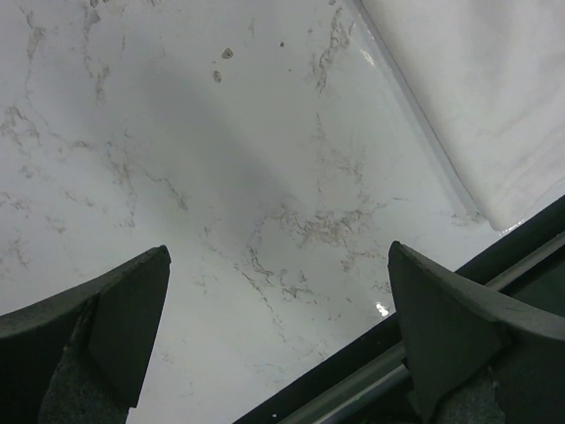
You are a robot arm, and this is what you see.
1. Depth to point (x=489, y=97), please.
approx. 8.0 inches
2. Distance to point (x=106, y=340) exceeds distance to point (x=535, y=332) by how much?
approx. 1.2 inches
3. From where the camera sits, does point (x=12, y=49) lie nearer than point (x=34, y=358)?
no
4. In the actual world, point (x=57, y=130) is how far from point (x=535, y=332)?
approx. 8.4 inches
5. Work out how far point (x=57, y=130) is from the camera's viewpoint.
approx. 7.7 inches
6. How far away does point (x=511, y=171) sit from the point where this was shot?
approx. 8.4 inches
7. Calculate the distance from point (x=12, y=49) to point (x=34, y=358).
approx. 6.9 inches
8. How distant is point (x=106, y=340) from point (x=489, y=97)?
approx. 8.3 inches
